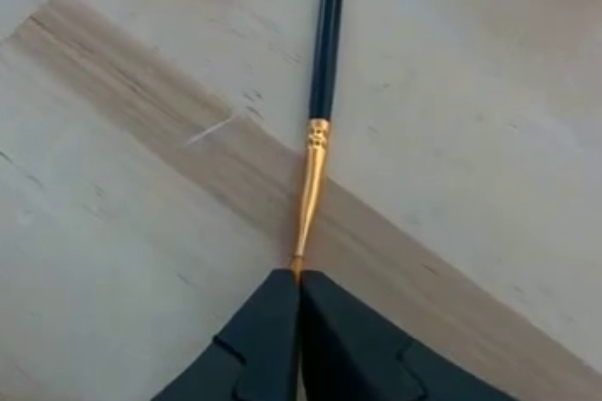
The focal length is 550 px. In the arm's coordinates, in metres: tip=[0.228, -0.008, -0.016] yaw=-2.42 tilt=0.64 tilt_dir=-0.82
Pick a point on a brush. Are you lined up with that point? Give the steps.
Brush: at (322, 58)
Where the gripper would land if lowered vertically: (308, 301)
Offset right in the picture ≈ 0.004 m
Offset up in the picture ≈ 0.055 m
Picture right, in the arm's axes = (cos(yaw), sin(yaw)) = (cos(-2.42), sin(-2.42)) = (-0.751, -0.661)
Picture up, in the arm's axes = (-sin(yaw), cos(yaw)) = (0.661, -0.751)
Move = offset right × picture right + offset up × picture up = 0.004 × (-0.751, -0.661) + 0.055 × (0.661, -0.751) = (0.033, -0.044) m
New position = tip + move = (0.228, -0.008) + (0.033, -0.044) = (0.261, -0.052) m
Distance to move = √(0.033² + (-0.044)²) = 0.055 m
Lined up (within 0.02 m)? 0.055 ≥ 0.02, so no
